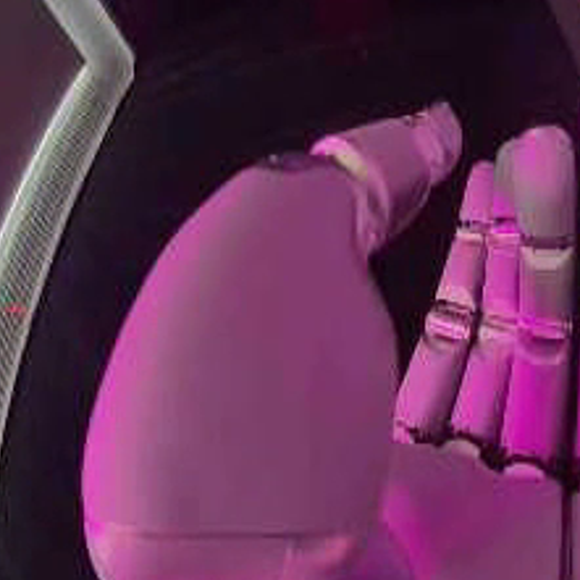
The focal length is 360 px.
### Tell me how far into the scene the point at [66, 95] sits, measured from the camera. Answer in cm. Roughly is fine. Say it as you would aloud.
One hundred thirty-four centimetres.

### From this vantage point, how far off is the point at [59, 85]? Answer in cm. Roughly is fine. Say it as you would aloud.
One hundred thirty-two centimetres.

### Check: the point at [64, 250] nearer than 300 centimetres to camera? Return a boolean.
True

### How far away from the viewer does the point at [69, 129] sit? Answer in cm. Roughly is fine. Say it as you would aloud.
One hundred thirty-three centimetres.

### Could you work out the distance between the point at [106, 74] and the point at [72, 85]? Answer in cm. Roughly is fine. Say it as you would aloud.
Twenty centimetres.

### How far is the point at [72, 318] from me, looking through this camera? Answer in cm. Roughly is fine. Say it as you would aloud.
One hundred eight centimetres.

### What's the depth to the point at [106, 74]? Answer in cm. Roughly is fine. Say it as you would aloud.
One hundred fifty-two centimetres.

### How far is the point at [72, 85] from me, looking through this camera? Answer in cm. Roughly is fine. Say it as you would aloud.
One hundred thirty-seven centimetres.

